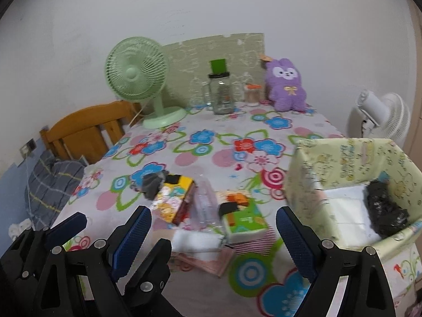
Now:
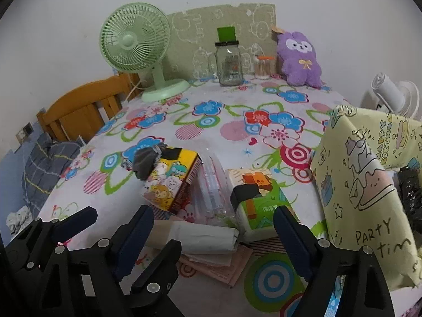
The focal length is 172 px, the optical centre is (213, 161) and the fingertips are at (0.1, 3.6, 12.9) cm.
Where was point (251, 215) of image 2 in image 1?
[231, 223]
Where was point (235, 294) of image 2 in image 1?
[222, 282]
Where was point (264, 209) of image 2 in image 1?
[241, 219]
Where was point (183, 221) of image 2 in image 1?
[182, 230]
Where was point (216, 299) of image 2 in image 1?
[207, 287]
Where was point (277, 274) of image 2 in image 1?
[253, 268]
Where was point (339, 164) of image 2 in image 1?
[298, 185]
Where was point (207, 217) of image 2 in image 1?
[201, 227]
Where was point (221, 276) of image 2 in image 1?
[211, 269]
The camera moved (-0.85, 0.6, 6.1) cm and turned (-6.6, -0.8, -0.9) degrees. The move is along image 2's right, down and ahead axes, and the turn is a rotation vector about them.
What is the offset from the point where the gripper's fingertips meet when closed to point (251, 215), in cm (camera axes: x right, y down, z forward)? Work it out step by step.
Same point in image 1: (231, 223)
Lens distortion: small
With the camera's turn undone = (231, 223) rotated by (6.6, 0.8, 0.9) degrees = (232, 202)
Disparity in x = 232 − 251 = -19 px
Pixels from centre = 232 − 213 = 19 px
Depth = (focal length × move right − pixels from centre × move ahead) ÷ disparity = (172 × (-0.85) − 19 × 6.1) ÷ (-19) = (-146.2 − 115.9) ÷ (-19) = -262.1 ÷ (-19) = 13.8 cm
Right of the camera ≈ 3.2 cm
Down from the camera ≈ 4.5 cm
From the fingertips = (right, down, depth) − fingertips = (3.2, 4.5, 13.8) − (0.1, 3.6, 12.9) = (3.1, 0.9, 0.9) cm
Is that point where the fingertips would close? maybe
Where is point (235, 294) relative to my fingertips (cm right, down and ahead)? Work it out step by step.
Same point in image 1: (222, 282)
Lens distortion: significant, but it mostly cancels in the depth
With the camera's turn undone = (222, 282) rotated by (6.6, 0.8, 0.9) degrees = (222, 255)
Disparity in y = 255 − 294 = -39 px
Pixels from centre = 255 − 161 = 94 px
Depth = (focal length × move down − pixels from centre × move ahead) ÷ disparity = (172 × 0.6 − 94 × 6.1) ÷ (-39) = (103.2 − 573.4) ÷ (-39) = -470.2 ÷ (-39) = 12.1 cm
Right of the camera ≈ 2.1 cm
Down from the camera ≈ 12.1 cm
From the fingertips = (right, down, depth) − fingertips = (2.1, 12.1, 12.1) − (0.1, 3.6, 12.9) = (2.0, 8.5, -0.8) cm
Is that point where the fingertips would close? no
